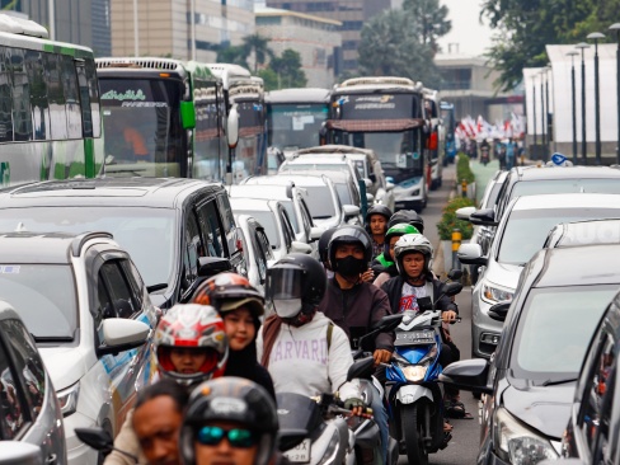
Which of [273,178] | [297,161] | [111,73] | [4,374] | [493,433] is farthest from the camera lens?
[297,161]

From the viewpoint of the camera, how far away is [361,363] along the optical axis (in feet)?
24.8

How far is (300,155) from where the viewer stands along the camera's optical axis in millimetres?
38137

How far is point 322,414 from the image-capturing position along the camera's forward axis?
7.09 metres

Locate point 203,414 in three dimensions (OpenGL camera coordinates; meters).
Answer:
(-0.24, -0.41, -4.06)

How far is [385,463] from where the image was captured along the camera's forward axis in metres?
8.55

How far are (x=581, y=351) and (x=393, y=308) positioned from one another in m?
2.97

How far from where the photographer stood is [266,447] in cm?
408

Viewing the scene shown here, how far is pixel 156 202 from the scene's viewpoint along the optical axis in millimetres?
12383

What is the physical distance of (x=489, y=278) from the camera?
48.6 ft

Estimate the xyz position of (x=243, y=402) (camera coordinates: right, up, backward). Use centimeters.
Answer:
(-15, -38, -407)

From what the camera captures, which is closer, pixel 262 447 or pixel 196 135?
pixel 262 447

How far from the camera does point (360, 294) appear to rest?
9.74m

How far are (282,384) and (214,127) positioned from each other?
28435mm

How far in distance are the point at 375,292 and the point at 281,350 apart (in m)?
2.16

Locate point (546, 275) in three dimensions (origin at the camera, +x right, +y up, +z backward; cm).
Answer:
(113, -20, -859)

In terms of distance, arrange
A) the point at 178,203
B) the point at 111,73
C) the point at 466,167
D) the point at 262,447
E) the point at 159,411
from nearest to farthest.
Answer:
1. the point at 262,447
2. the point at 159,411
3. the point at 178,203
4. the point at 111,73
5. the point at 466,167

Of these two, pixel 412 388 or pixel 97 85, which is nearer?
pixel 412 388

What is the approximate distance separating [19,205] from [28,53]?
948cm

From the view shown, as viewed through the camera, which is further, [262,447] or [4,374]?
[4,374]

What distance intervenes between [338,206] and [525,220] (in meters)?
10.5

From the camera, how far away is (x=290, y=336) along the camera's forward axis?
769 centimetres

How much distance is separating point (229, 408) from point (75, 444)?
398 cm
